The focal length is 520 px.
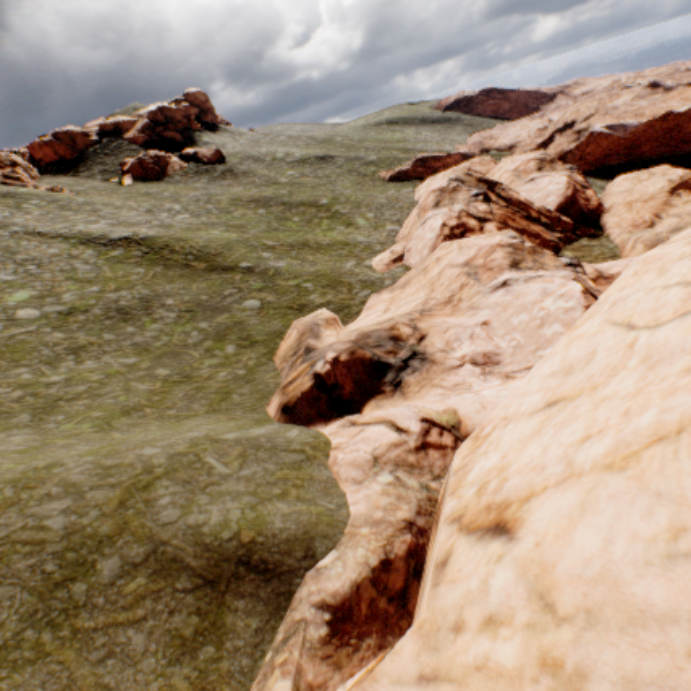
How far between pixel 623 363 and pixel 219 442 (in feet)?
57.2

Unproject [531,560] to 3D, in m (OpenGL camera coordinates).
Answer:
(1.25, -1.42, -3.49)

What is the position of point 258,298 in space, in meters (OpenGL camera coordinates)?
(-5.99, 3.45, -37.07)

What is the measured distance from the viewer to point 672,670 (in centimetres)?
254

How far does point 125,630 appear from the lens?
44.6ft

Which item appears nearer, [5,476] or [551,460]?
[551,460]

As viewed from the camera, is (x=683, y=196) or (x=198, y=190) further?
(x=198, y=190)

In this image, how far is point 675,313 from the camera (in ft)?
15.6

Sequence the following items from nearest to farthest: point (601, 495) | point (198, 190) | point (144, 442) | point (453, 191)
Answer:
point (601, 495) < point (144, 442) < point (453, 191) < point (198, 190)

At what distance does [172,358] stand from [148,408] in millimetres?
5586

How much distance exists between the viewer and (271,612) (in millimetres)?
14507

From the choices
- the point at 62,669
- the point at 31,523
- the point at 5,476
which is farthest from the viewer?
the point at 5,476

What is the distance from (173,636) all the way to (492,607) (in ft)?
40.9

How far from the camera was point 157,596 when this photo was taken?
14296mm

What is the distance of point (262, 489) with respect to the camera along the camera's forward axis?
17936 mm

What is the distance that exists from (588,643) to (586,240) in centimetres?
4879

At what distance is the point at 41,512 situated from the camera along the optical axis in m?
15.8

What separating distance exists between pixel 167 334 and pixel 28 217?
25098 millimetres

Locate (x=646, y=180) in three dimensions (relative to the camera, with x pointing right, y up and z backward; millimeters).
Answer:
(33208, 18216, -52538)

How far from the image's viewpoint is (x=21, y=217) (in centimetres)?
4789

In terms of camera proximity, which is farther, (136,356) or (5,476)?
(136,356)

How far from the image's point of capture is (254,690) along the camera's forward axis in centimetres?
1284

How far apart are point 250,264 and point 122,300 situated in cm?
979
